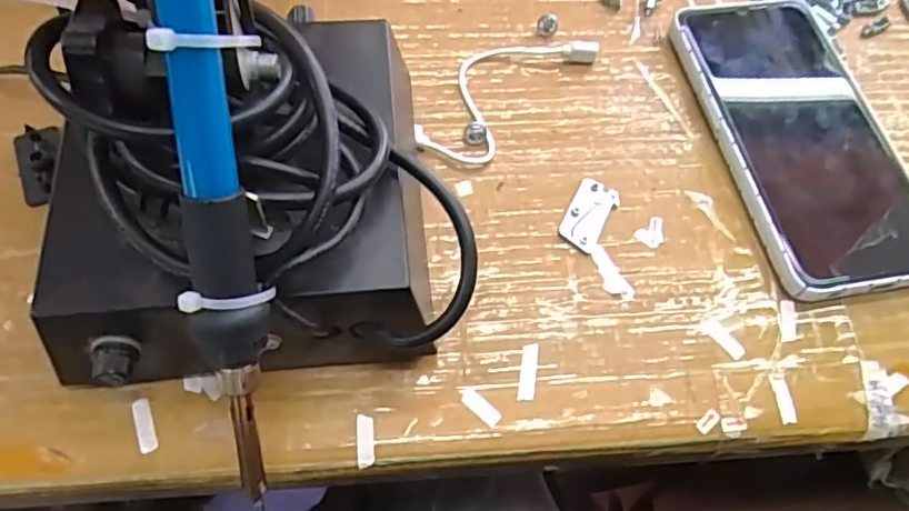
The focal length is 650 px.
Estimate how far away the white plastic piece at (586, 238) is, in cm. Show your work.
Opposite edges: (590, 178), (608, 293)
Real size ≈ 5.1 cm
Apparent size = √((608 − 590)² + (293 − 178)²) = 116 px
Distance from the camera = focal length × real size / apparent size = 650 × 5.1 / 116 = 28.6 cm
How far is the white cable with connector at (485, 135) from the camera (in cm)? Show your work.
Opposite edges: (456, 163), (583, 40)
Real size ≈ 8.7 cm
Apparent size = √((583 − 456)² + (163 − 40)²) = 177 px
Distance from the camera = focal length × real size / apparent size = 650 × 8.7 / 177 = 31.9 cm
